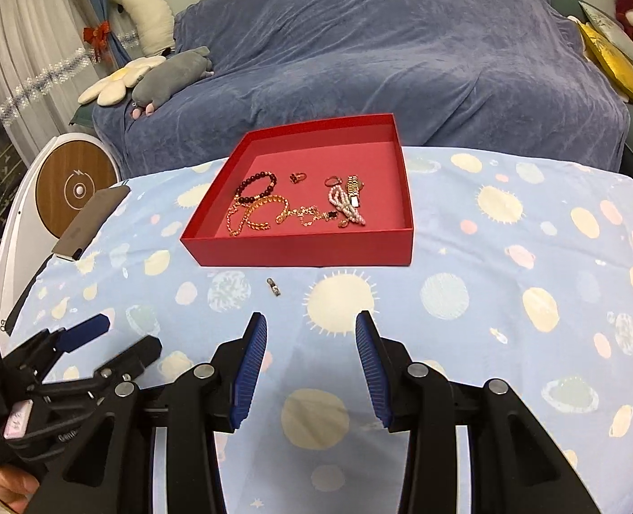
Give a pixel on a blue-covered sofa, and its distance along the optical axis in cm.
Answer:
[377, 44], 80.5 cm

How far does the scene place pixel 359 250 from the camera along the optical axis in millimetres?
246

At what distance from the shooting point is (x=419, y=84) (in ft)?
2.06

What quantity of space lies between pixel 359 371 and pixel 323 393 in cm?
3.3

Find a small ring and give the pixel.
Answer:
(296, 177)

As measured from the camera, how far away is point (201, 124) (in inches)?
33.43

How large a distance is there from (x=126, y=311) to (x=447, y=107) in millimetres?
859

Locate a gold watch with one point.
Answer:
[353,188]

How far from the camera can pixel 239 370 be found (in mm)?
78

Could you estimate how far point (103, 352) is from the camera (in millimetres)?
253

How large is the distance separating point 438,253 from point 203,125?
914 millimetres

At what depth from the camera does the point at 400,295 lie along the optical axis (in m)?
0.24

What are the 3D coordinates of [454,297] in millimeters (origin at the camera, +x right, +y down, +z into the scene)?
(124, 37, 226)

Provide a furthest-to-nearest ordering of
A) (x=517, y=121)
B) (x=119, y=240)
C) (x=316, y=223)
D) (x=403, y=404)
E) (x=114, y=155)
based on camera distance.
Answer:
(x=114, y=155)
(x=517, y=121)
(x=119, y=240)
(x=316, y=223)
(x=403, y=404)

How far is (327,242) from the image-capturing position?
0.802 feet

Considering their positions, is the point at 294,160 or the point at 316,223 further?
the point at 294,160

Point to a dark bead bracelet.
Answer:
(256,187)

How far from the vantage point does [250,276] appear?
0.29m

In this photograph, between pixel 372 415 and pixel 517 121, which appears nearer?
pixel 372 415

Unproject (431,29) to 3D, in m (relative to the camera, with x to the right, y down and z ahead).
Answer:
(0.460, -0.877, 0.737)

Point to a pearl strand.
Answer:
[345, 208]

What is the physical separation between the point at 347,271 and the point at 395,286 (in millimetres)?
48
